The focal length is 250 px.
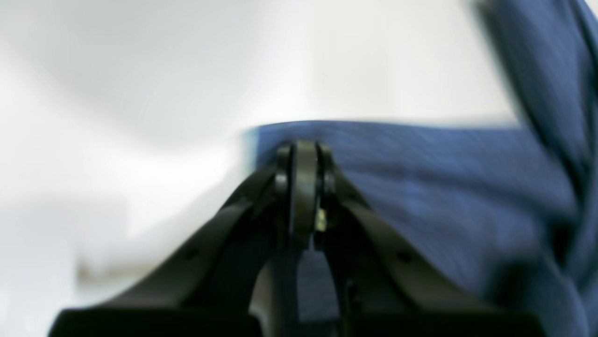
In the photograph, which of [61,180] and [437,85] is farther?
[437,85]

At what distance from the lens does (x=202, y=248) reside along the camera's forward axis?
0.064 meters

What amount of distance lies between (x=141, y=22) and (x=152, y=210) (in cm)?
9.0

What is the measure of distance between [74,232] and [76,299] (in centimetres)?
2.7

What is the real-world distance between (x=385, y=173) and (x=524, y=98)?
0.424 feet

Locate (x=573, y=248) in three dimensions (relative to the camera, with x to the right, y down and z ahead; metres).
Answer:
(0.181, 0.052, 0.167)

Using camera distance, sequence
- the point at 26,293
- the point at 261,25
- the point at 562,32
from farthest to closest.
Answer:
the point at 562,32
the point at 261,25
the point at 26,293

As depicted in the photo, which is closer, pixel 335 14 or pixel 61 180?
pixel 61 180

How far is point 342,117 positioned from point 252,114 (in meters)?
0.049

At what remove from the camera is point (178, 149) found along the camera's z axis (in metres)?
0.117

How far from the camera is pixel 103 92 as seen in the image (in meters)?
0.113

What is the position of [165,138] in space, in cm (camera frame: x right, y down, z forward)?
(-6.4, -1.5, 11.7)

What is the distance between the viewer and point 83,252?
0.344ft

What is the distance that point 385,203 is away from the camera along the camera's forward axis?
0.144 metres

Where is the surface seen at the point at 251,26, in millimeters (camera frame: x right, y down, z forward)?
(-28, -76, 133)

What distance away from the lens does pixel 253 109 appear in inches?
5.03

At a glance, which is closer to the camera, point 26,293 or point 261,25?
point 26,293

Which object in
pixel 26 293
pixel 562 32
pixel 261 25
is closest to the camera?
pixel 26 293

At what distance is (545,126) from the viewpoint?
174mm

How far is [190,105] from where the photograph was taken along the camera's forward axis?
0.121 m

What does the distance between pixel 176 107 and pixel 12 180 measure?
0.226 ft

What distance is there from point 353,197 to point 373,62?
9.9cm

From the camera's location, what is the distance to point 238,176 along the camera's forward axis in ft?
0.405
